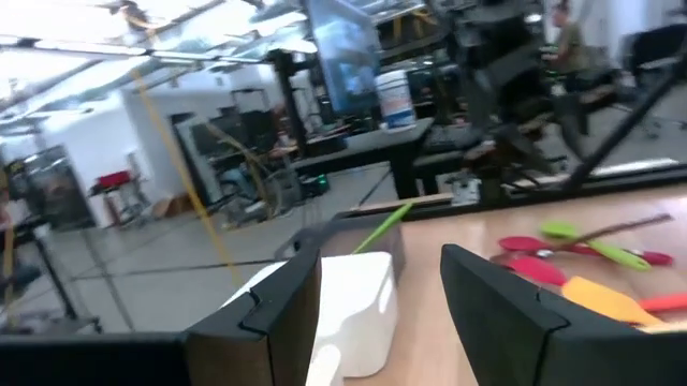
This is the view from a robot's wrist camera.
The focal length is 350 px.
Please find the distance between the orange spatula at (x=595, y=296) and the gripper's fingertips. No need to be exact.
approx. 0.32 m
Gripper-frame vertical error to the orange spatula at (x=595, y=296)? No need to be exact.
0.14 m down
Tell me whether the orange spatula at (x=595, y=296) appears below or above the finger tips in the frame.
below
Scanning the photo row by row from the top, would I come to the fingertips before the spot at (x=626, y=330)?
yes
